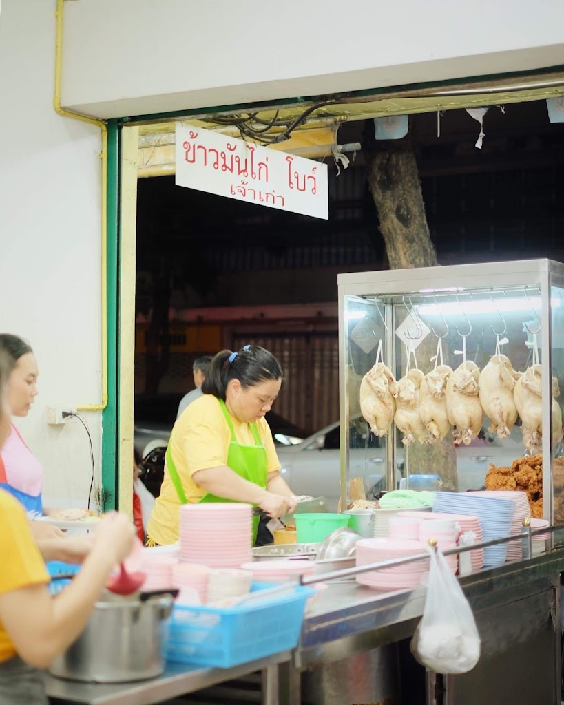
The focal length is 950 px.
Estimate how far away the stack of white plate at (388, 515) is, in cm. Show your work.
Edge pixels: (373, 514), (431, 511)
True size ≈ 21.1 cm
Apparent size = √((431 - 373)² + (514 - 511)²) = 58 px
Distance = focal length × true size / apparent size = 950 × 21.1 / 58 = 345.6 cm
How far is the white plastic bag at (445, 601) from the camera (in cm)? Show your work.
Edge pixels: (441, 551), (420, 663)
True size ≈ 32.1 cm
Apparent size = √((441 - 420)² + (663 - 551)²) = 114 px
Distance = focal length × true size / apparent size = 950 × 32.1 / 114 = 267.5 cm
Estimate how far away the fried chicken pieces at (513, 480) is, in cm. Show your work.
Edge pixels: (536, 454), (536, 518)
True size ≈ 27.2 cm
Apparent size = 518 - 454 = 64 px
Distance = focal length × true size / apparent size = 950 × 27.2 / 64 = 403.8 cm
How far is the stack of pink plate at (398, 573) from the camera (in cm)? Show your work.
Edge pixels: (355, 564), (428, 564)
True size ≈ 22.4 cm
Apparent size = 428 - 355 = 73 px
Distance = focal length × true size / apparent size = 950 × 22.4 / 73 = 291.5 cm
